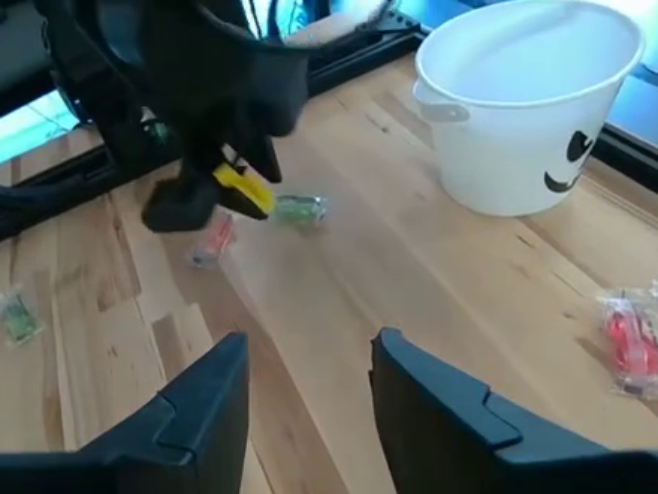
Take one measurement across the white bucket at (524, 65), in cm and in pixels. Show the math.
Physical size ≈ 14.2 cm
Opposite edges: (422, 46), (595, 137)
Apparent size = √((595 − 422)² + (137 − 46)²) = 195 px
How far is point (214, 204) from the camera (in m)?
0.325
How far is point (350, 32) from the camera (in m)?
0.632
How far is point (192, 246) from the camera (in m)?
0.471
